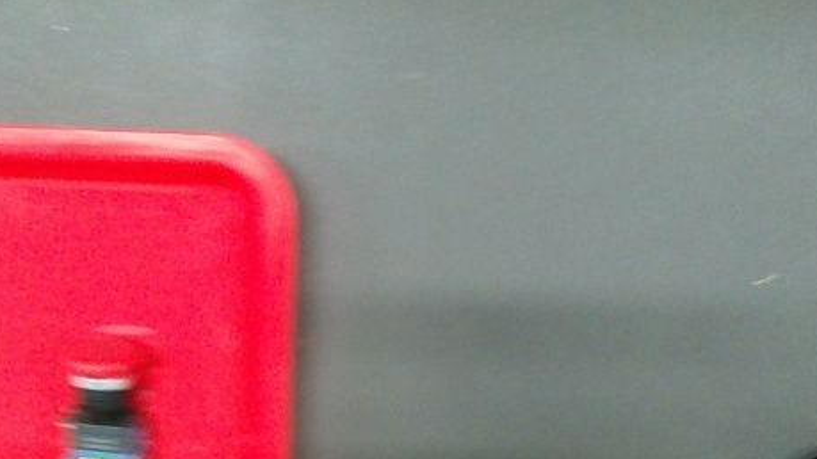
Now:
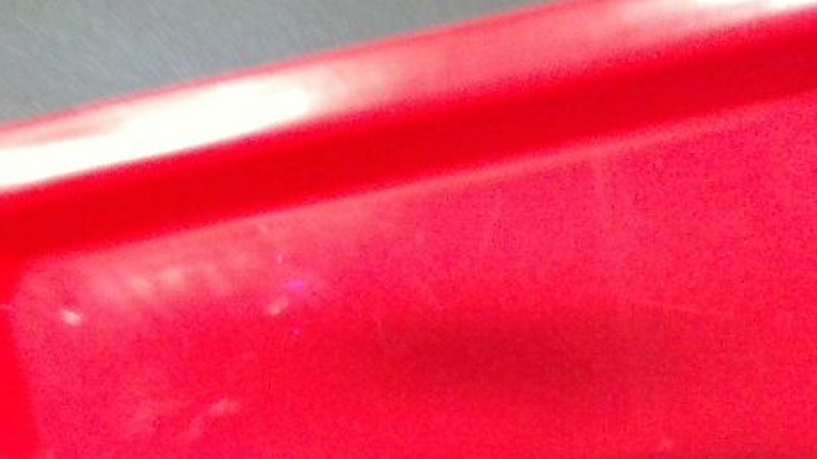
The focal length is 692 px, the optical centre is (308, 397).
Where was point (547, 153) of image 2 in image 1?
[83, 182]
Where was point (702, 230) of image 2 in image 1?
[152, 234]
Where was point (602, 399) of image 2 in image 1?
[103, 302]
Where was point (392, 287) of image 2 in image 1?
[9, 225]
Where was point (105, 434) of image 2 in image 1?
out of view
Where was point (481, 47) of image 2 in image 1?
[25, 135]
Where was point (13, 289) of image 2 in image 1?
out of view
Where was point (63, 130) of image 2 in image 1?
out of view
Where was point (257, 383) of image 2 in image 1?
out of view
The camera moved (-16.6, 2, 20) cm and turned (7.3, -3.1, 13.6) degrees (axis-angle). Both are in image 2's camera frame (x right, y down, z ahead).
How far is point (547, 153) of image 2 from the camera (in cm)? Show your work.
Match in image 1: (83, 182)
Lens distortion: small
Without the rotation = (83, 182) rotated by (-7.3, 3.1, -13.6) degrees = (97, 329)
Parallax in x = 97 - 547 = -450 px
Pixels from centre = 97 - 308 = -211 px
Depth = (focal length × move right - pixels from centre × move ahead) / parallax = (692 × (-16.6) - (-211) × 20) / (-450) = (-11487.2 - (-4220)) / (-450) = -7267.2 / (-450) = 16.1 cm
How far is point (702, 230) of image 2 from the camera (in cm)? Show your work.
Match in image 1: (152, 234)
Lens distortion: small
Without the rotation = (152, 234) rotated by (-7.3, 3.1, -13.6) degrees = (170, 361)
Parallax in x = 170 - 702 = -532 px
Pixels from centre = 170 - 308 = -138 px
Depth = (focal length × move right - pixels from centre × move ahead) / parallax = (692 × (-16.6) - (-138) × 20) / (-532) = (-11487.2 - (-2760)) / (-532) = -8727.2 / (-532) = 16.4 cm
